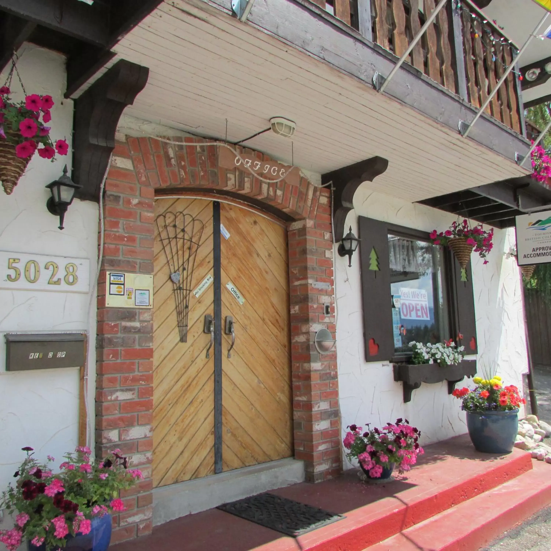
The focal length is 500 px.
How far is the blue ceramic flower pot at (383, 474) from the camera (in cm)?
406.6
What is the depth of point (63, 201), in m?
2.830
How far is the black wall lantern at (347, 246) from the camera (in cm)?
469.5
